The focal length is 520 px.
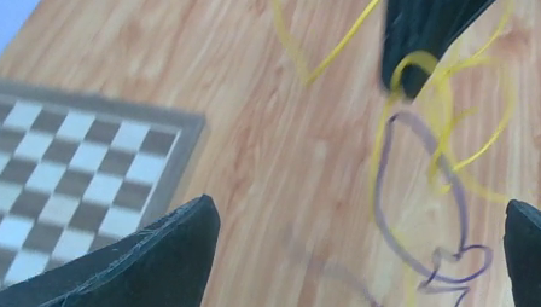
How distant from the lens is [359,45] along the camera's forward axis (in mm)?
606

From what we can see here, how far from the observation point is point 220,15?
663mm

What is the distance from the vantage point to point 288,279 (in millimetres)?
480

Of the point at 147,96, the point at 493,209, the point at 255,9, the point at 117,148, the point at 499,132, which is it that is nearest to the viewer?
the point at 493,209

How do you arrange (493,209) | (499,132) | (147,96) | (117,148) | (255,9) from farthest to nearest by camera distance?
1. (255,9)
2. (147,96)
3. (117,148)
4. (499,132)
5. (493,209)

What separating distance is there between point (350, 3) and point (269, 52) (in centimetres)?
12.2

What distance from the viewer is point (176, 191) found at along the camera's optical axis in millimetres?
525

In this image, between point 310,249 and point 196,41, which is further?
point 196,41

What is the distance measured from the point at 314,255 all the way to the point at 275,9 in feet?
1.058

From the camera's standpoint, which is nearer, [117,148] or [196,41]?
[117,148]

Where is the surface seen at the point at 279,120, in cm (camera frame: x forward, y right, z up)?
(57.0, 1.2, 3.6)

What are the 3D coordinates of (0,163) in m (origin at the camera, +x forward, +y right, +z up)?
(0.567, -0.262, -0.010)

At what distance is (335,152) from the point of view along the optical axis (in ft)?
1.767

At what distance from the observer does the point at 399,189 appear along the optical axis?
50.6 centimetres

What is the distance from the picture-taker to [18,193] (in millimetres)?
546

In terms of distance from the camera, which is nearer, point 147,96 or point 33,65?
point 147,96

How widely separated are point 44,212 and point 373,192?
31.1cm

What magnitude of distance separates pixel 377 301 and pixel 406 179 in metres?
0.125

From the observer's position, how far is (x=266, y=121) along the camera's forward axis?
1.878 ft

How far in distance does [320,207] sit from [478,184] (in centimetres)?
15.9

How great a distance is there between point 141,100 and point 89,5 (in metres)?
0.179

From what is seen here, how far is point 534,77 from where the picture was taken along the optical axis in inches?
21.39

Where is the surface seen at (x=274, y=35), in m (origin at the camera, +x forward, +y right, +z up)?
(0.632, 0.007, 0.141)
